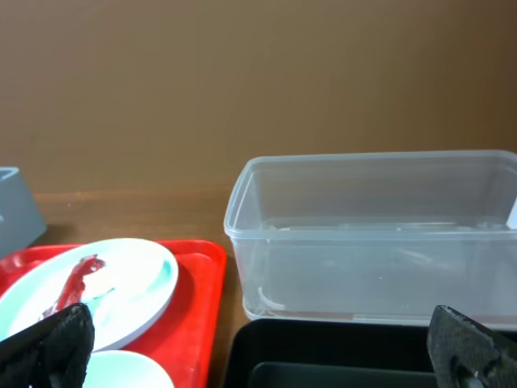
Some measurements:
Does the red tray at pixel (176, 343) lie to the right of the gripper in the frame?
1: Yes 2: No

2

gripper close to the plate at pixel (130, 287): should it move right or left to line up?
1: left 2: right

1

